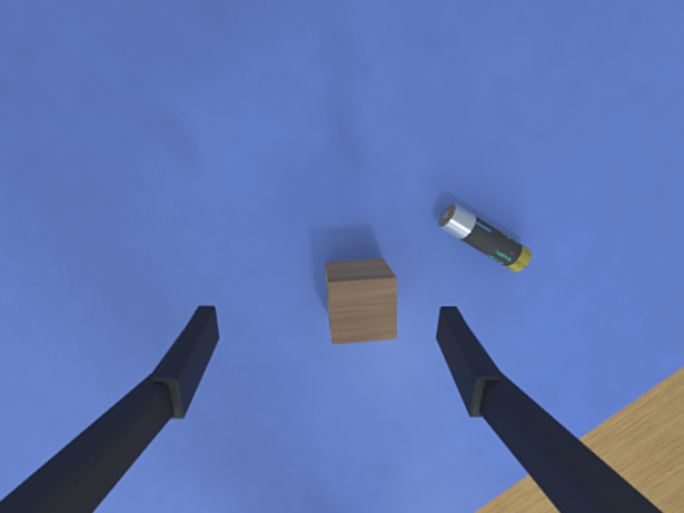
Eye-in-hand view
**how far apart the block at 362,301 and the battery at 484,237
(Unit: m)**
approx. 0.071 m

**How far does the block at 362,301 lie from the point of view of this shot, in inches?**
approx. 6.9 in

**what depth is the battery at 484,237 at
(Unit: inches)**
approx. 7.5 in

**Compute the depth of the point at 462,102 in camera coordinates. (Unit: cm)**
approx. 18.5 cm

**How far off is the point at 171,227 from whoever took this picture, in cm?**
approx. 18.9 cm

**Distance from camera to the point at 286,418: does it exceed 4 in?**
yep

